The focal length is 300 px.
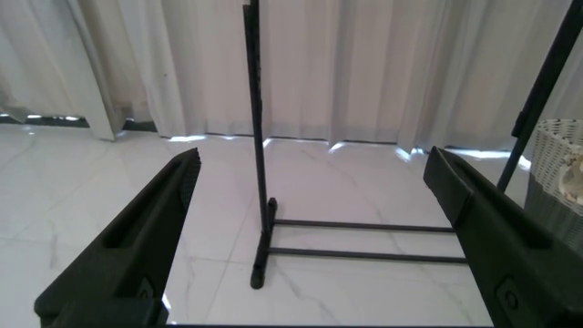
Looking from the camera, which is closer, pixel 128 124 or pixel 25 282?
pixel 25 282

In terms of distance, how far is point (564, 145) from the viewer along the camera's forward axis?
0.70 meters

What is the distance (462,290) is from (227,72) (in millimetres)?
1336

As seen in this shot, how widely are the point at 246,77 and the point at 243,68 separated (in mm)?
45

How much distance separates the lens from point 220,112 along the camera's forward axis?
5.393 feet

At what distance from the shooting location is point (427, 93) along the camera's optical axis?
1419mm

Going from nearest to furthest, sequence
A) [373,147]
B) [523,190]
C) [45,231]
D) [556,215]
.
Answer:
[556,215] < [45,231] < [523,190] < [373,147]

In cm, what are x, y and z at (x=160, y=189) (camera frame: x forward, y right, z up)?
(17.2, -7.6, -1.4)

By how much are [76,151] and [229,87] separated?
2.860 ft

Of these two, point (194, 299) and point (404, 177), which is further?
point (404, 177)

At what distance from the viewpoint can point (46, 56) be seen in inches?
61.48

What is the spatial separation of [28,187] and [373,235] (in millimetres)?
1471

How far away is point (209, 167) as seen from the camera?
1439 millimetres

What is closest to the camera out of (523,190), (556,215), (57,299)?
(57,299)

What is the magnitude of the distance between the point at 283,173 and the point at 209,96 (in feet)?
2.04

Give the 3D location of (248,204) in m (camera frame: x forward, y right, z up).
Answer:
(1.206, -0.171, -0.157)

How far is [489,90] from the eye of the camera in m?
1.40

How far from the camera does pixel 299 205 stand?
120.3 cm

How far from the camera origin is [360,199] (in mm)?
1240

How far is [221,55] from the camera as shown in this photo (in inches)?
57.27

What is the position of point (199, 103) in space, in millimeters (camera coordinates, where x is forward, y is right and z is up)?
(1630, -498, 345)

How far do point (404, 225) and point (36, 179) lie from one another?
160.4 cm
